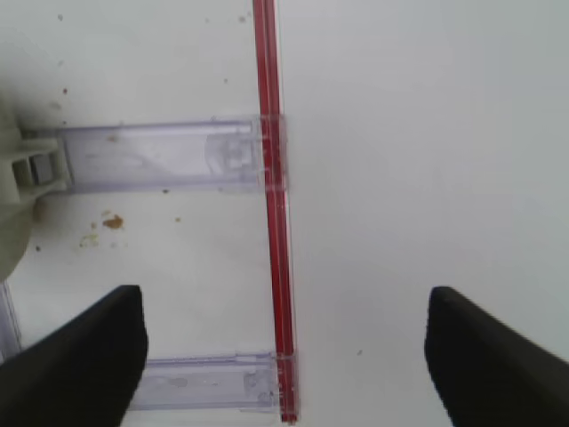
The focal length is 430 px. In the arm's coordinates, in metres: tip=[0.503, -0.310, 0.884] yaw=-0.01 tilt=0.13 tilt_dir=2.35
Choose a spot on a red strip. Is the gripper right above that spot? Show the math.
Red strip: pixel (265, 28)
Where the gripper would land: (305, 199)
Gap right in the image ~ -0.021 m
Gap up in the image ~ 0.085 m
Image right, in the arm's axes = (cos(yaw), sin(yaw)) = (cos(-0.01), sin(-0.01)) = (1.000, -0.010)
Image up, in the arm's axes = (-sin(yaw), cos(yaw)) = (0.010, 1.000)
Move = gap right * image right + gap up * image up = -0.021 * (1.000, -0.010) + 0.085 * (0.010, 1.000) = (-0.020, 0.085) m
Target = tip + move = (0.503, -0.310) + (-0.020, 0.085) = (0.483, -0.225) m
Length of the move = sqrt((-0.020)**2 + 0.085**2) = 0.087 m
Lined up (within 0.02 m)? 0.087 >= 0.02, so no
